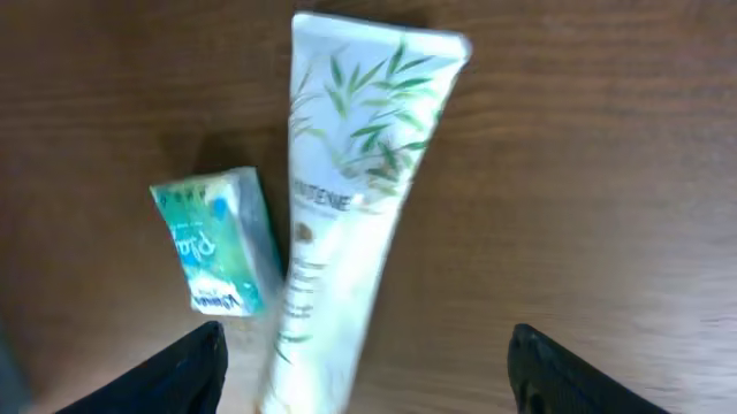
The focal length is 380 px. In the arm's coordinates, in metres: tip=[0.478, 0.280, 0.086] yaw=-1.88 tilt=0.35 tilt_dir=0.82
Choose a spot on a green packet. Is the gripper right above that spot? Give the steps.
Green packet: pixel (211, 206)
Spot straight below the gripper: (426, 228)
Gap right in the picture ≈ -0.095 m
Gap up in the picture ≈ 0.012 m
Picture right, in the arm's axes = (cos(yaw), sin(yaw)) = (cos(-1.88), sin(-1.88)) = (-0.304, -0.953)
Picture up, in the arm's axes = (-sin(yaw), cos(yaw)) = (0.953, -0.304)
Move = gap right × picture right + gap up × picture up = -0.095 × (-0.304, -0.953) + 0.012 × (0.953, -0.304) = (0.040, 0.087) m
Goal = tip + move = (0.478, 0.280) + (0.040, 0.087) = (0.518, 0.367) m
Distance to move = √(0.040² + 0.087²) = 0.096 m
Lined up (within 0.02 m)? 0.096 ≥ 0.02, so no
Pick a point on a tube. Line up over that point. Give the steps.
Tube: pixel (374, 70)
Spot straight below the gripper: (426, 228)
Gap right in the picture ≈ -0.016 m
Gap up in the picture ≈ 0.069 m
Picture right, in the arm's axes = (cos(yaw), sin(yaw)) = (cos(-1.88), sin(-1.88)) = (-0.304, -0.953)
Picture up, in the arm's axes = (-sin(yaw), cos(yaw)) = (0.953, -0.304)
Move = gap right × picture right + gap up × picture up = -0.016 × (-0.304, -0.953) + 0.069 × (0.953, -0.304) = (0.071, -0.006) m
Goal = tip + move = (0.478, 0.280) + (0.071, -0.006) = (0.549, 0.274) m
Distance to move = √(0.071² + (-0.006)²) = 0.071 m
Lined up already (within 0.02 m)? 0.071 ≥ 0.02, so no
